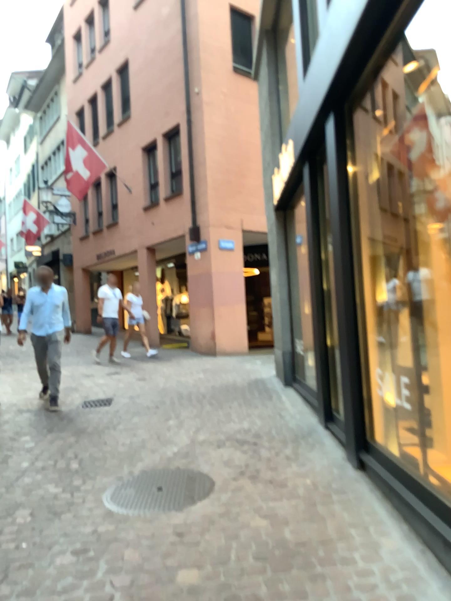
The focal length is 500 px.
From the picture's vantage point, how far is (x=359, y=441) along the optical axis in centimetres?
328

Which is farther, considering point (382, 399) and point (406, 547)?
point (382, 399)

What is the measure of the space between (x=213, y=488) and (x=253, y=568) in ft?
3.08

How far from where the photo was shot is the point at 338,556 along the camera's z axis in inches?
88.7

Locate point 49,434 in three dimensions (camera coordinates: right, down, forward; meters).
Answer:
(-1.61, 1.29, 4.58)

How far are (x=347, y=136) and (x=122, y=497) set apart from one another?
2.78m

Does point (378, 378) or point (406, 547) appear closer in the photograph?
point (406, 547)

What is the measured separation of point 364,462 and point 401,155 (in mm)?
2099

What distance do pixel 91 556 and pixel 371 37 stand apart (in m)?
3.11

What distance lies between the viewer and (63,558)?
94.3 inches

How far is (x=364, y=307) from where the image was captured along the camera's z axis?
3172 millimetres

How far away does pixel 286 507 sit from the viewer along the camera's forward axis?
279 centimetres

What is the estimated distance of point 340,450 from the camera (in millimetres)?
3615

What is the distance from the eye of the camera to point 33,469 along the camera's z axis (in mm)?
3729

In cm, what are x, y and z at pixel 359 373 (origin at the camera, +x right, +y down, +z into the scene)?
(90, 53, 331)

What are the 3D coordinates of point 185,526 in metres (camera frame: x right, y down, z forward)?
(-0.21, 1.24, 2.66)

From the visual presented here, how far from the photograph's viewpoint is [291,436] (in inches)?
161

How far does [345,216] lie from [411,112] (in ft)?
2.89

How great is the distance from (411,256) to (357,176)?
0.68 metres

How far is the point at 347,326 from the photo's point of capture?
3.39 m
